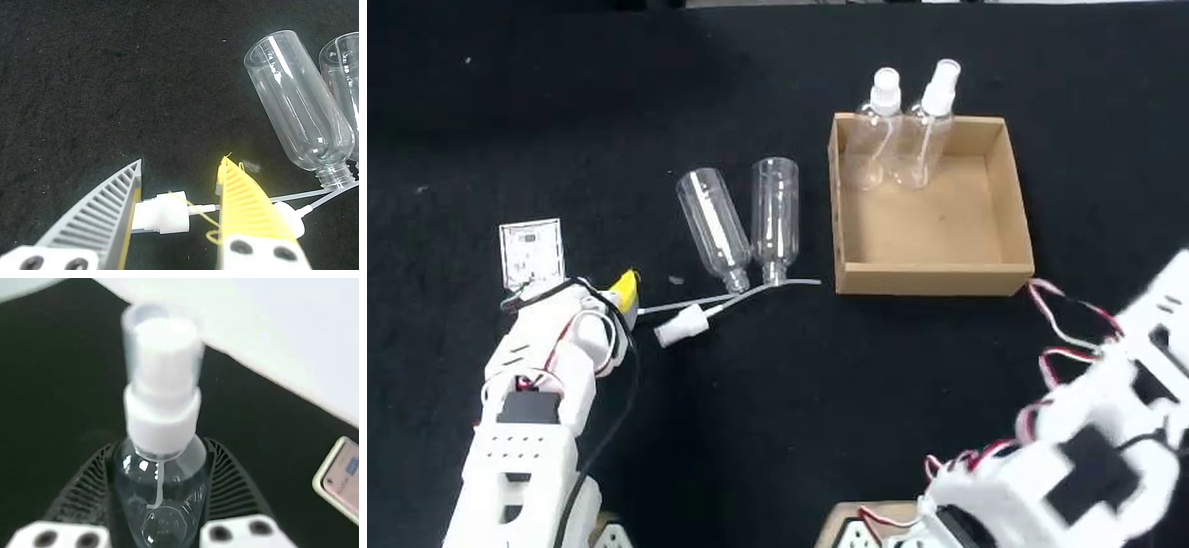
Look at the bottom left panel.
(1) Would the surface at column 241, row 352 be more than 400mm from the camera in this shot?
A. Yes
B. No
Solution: B.
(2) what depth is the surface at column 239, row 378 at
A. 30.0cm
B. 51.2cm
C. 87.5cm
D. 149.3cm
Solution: A.
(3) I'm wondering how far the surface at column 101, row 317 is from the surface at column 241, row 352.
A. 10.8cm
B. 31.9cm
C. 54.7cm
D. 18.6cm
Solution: D.
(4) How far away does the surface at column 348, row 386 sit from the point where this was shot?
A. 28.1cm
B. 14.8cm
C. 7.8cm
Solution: A.
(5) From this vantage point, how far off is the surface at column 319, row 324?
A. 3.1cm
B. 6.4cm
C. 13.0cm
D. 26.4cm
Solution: D.
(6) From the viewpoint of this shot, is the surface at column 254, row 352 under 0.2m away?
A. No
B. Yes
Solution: A.
